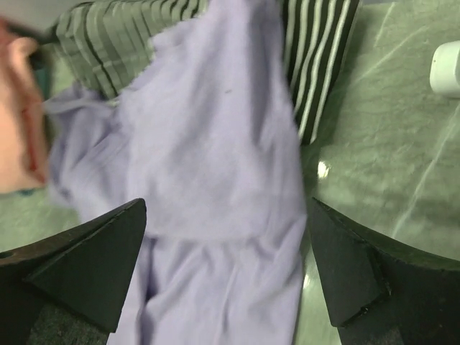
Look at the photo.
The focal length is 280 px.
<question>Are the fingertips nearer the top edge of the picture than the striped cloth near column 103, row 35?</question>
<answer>no</answer>
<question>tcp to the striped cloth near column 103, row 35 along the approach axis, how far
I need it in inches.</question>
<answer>approx. 7.0 inches</answer>
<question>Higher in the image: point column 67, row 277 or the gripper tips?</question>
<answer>the gripper tips</answer>
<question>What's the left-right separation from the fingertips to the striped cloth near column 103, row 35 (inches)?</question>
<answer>4.6 inches to the left</answer>
